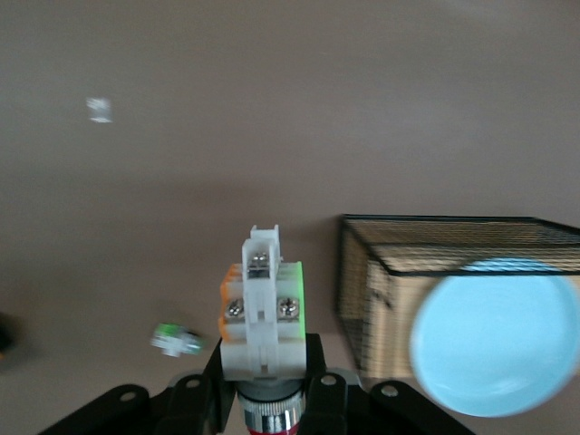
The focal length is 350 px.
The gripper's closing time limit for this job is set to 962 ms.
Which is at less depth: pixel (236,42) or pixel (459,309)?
pixel (459,309)
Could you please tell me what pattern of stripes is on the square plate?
The plate is round and plain, without stripes.
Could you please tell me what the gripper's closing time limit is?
962 ms.
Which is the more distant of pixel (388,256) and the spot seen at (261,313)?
pixel (388,256)
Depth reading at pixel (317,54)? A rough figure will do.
47 cm
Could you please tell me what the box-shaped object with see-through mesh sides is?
It is a wire mesh basket.
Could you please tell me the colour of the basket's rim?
Black.
